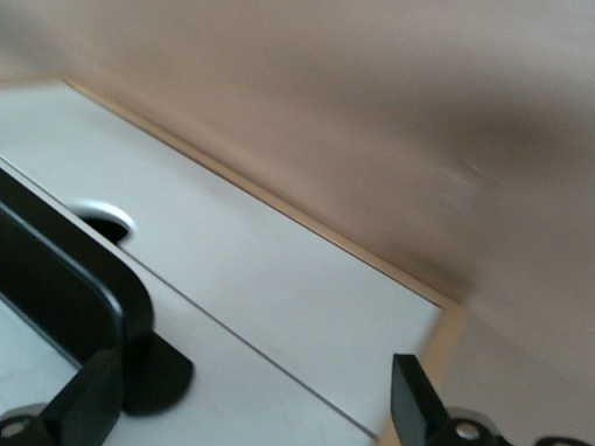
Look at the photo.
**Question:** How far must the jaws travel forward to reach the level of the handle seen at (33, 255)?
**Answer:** 2.6 centimetres.

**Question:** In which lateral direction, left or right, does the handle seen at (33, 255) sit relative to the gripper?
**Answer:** Left.

